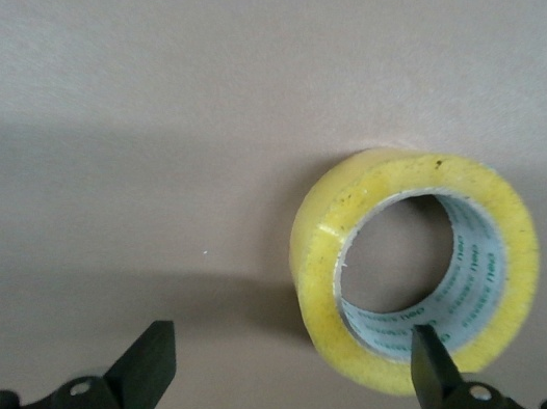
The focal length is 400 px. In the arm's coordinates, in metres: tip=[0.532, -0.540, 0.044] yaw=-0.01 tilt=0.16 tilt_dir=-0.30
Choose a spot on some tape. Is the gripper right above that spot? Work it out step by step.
Tape: at (326, 243)
Going straight down, the gripper lands at: (285, 301)
Error right in the picture ≈ 0.014 m
Error up in the picture ≈ 0.043 m
Picture right, in the arm's axes = (cos(yaw), sin(yaw)) = (cos(-0.01), sin(-0.01)) = (1.000, -0.010)
Picture up, in the arm's axes = (-sin(yaw), cos(yaw)) = (0.010, 1.000)
Move = error right × picture right + error up × picture up = 0.014 × (1.000, -0.010) + 0.043 × (0.010, 1.000) = (0.014, 0.043) m
Target = tip + move = (0.532, -0.540) + (0.014, 0.043) = (0.546, -0.497) m
Distance to move = √(0.014² + 0.043²) = 0.045 m
Lined up (within 0.02 m)? 0.045 ≥ 0.02, so no
